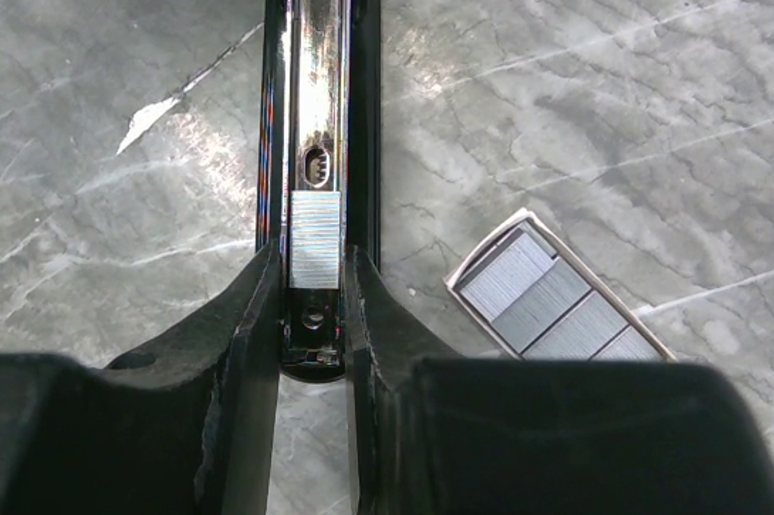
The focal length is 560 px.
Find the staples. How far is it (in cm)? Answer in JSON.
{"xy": [314, 240], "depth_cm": 13.8}
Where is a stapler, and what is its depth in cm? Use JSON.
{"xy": [317, 24], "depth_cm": 14.0}
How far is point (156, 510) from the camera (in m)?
0.055
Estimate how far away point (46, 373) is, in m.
0.035
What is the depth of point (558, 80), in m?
0.158
